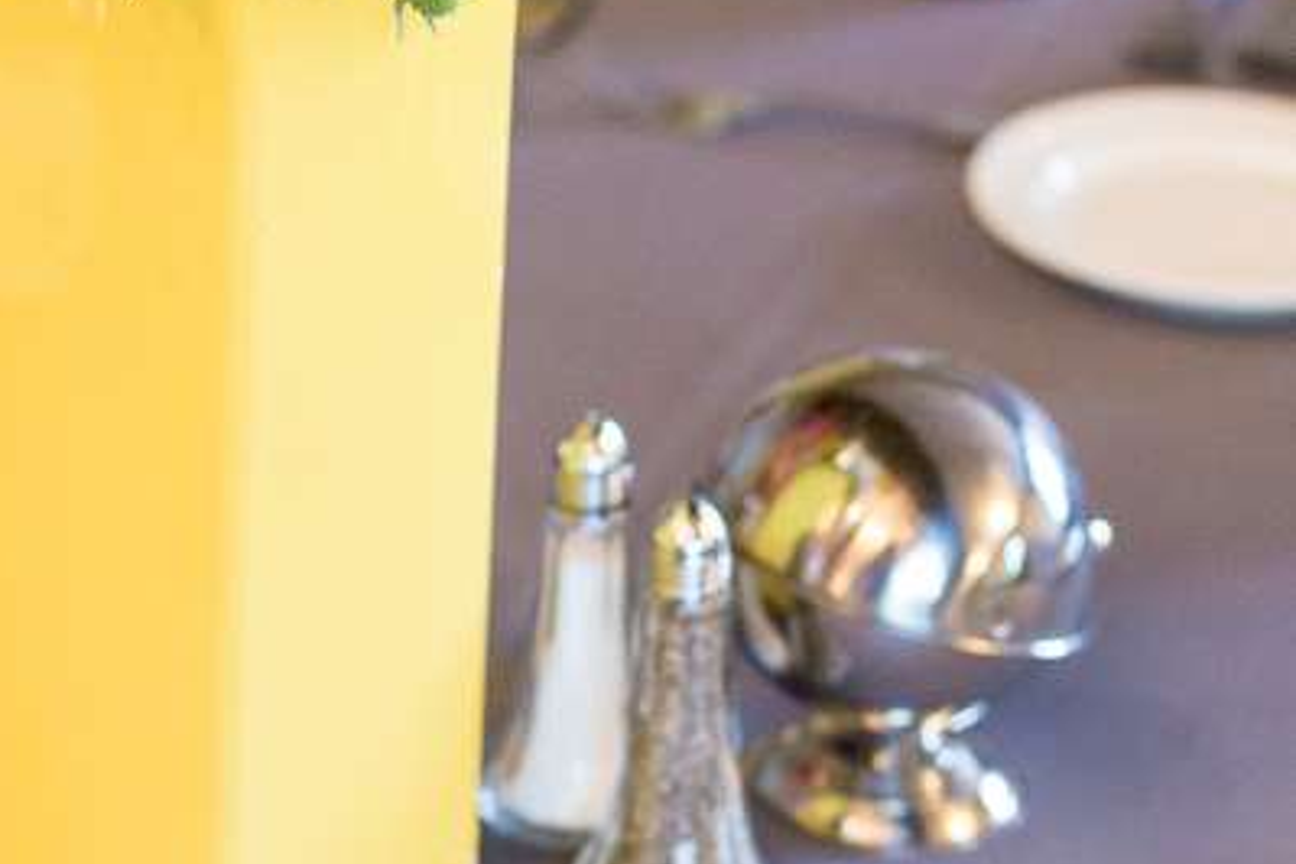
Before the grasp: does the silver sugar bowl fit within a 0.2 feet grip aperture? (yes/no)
No.
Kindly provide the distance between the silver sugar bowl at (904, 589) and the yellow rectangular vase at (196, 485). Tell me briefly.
I'd say 0.7 feet.
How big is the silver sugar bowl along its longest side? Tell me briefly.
That's around 0.4 feet.
